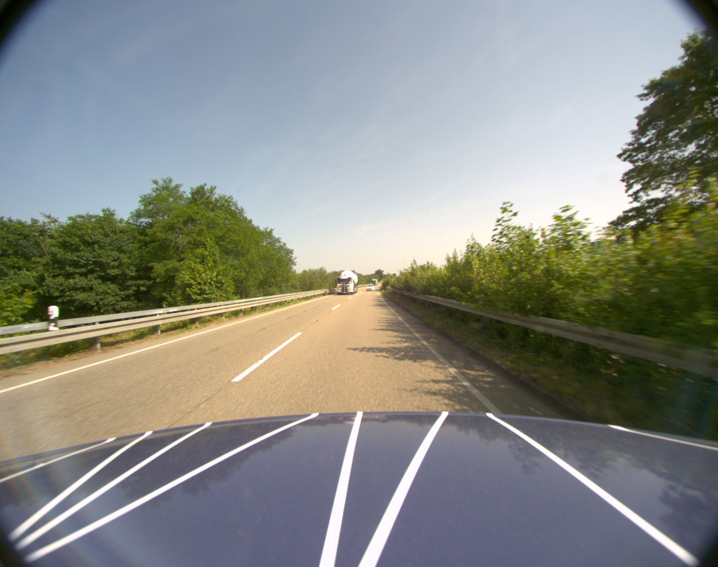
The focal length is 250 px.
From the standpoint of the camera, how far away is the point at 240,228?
3113cm

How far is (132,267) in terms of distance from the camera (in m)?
24.6

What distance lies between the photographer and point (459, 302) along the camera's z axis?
23.9 ft

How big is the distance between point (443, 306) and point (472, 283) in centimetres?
333

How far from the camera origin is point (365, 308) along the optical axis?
17.3 metres

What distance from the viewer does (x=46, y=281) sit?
76.7 feet

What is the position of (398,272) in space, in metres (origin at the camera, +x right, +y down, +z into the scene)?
(3.70, -1.37, 24.57)

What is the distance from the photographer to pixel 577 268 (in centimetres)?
403

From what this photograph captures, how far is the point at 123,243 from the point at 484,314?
32868 mm

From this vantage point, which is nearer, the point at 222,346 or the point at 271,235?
the point at 222,346

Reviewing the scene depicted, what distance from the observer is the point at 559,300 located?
4296mm

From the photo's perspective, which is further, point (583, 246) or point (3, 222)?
point (3, 222)

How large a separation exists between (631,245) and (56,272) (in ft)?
118

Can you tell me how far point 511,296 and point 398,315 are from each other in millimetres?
8233

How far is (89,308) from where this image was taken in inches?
981

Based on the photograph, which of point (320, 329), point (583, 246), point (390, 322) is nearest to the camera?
point (583, 246)

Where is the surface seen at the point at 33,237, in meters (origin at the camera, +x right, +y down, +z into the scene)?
(-31.61, -4.68, 24.37)

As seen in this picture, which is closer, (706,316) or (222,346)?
(706,316)

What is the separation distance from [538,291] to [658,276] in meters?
1.70

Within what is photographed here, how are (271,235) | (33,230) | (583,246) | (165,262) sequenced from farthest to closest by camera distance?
(271,235)
(33,230)
(165,262)
(583,246)

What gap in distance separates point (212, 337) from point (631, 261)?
10402mm

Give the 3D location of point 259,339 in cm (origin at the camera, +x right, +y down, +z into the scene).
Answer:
(-331, 173, 828)

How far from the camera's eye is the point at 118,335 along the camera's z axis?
719cm
